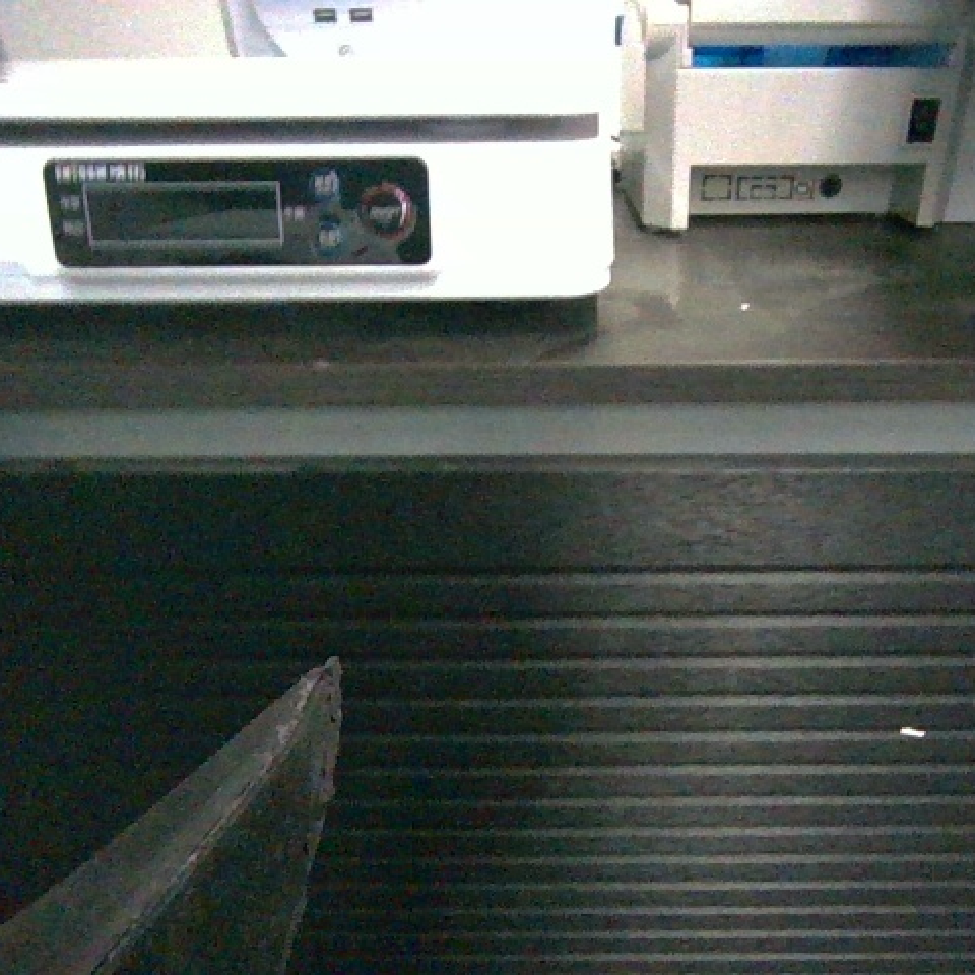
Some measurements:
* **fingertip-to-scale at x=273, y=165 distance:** 25.0 centimetres
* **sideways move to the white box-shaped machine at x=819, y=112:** Right by 10.7 centimetres
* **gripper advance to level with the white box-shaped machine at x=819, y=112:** 40.7 centimetres
